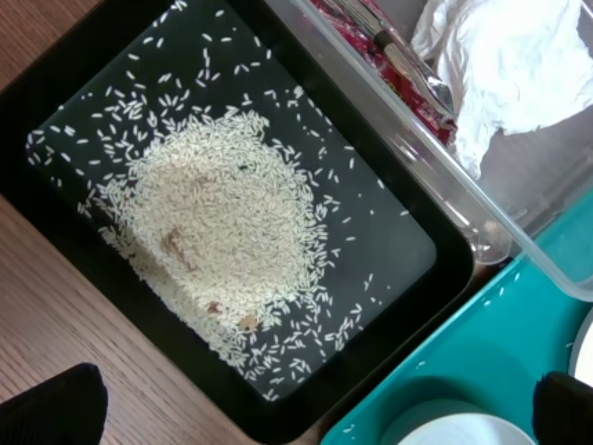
Determine if the end effector, advanced 10 centimetres along its pointing direction, would still be short of the black tray at pixel x=58, y=79. (Y/N) Y
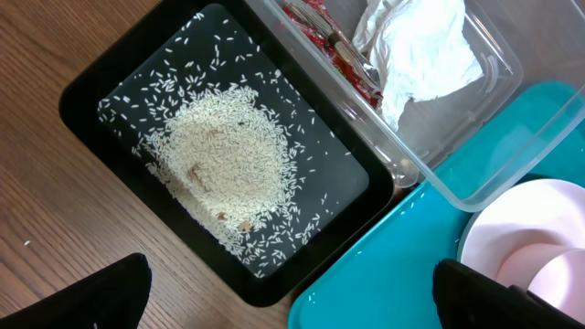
Determine if the end effector, advanced 33 centimetres along its pointing direction, would still be short of the black tray at pixel x=114, y=68. (Y/N) N
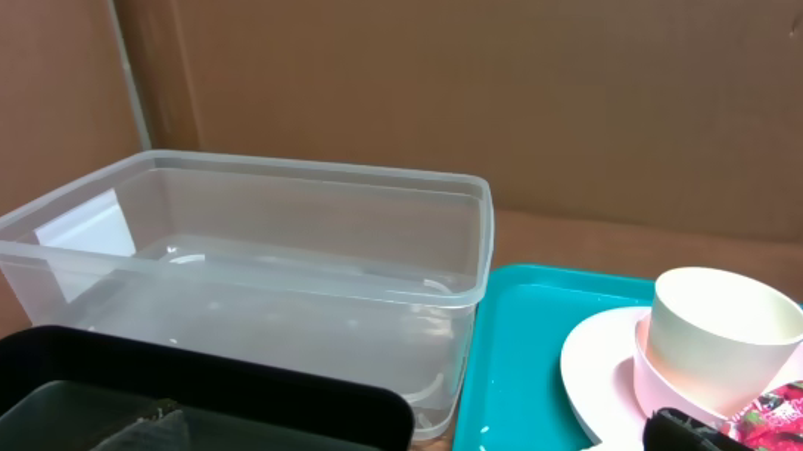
Determine if the end effector, advanced 30 centimetres along its pointing direction, would still be short of the black tray at pixel x=301, y=435. (Y/N) N
